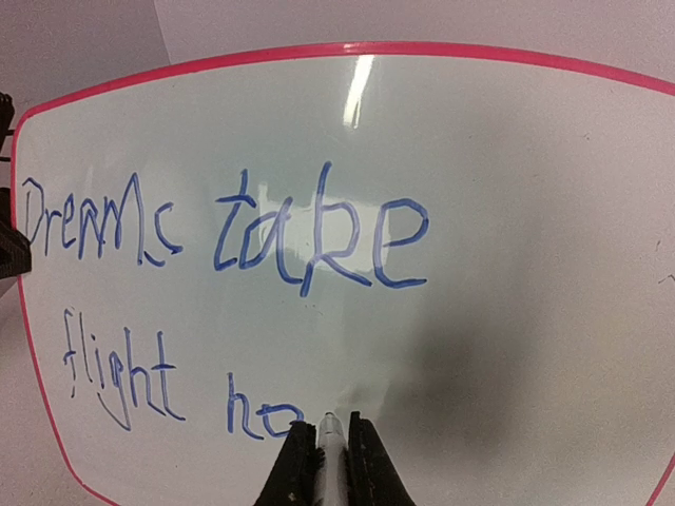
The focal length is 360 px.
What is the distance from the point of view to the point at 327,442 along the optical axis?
0.273 feet

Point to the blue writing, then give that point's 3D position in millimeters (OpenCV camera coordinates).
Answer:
[226, 229], at (-42, -10, 145)

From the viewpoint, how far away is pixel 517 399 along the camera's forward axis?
0.126m

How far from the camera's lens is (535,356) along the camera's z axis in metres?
0.122

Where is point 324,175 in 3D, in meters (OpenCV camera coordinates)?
(-0.002, -0.029, 0.133)

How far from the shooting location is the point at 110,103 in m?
0.152

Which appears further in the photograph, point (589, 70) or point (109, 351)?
point (109, 351)

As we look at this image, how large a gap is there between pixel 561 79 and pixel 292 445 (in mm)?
148

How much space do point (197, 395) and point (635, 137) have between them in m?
0.225

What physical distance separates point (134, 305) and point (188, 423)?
6.8 cm

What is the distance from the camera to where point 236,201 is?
142mm

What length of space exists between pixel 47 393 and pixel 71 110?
0.203m

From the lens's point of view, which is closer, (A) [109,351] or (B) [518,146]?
(B) [518,146]

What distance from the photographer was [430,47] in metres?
0.117

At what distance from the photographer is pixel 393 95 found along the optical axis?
123mm

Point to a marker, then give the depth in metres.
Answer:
[330, 448], 0.081 metres

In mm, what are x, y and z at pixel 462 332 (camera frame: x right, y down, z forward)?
(50, 30, 128)

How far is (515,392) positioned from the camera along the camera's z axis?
0.413 feet
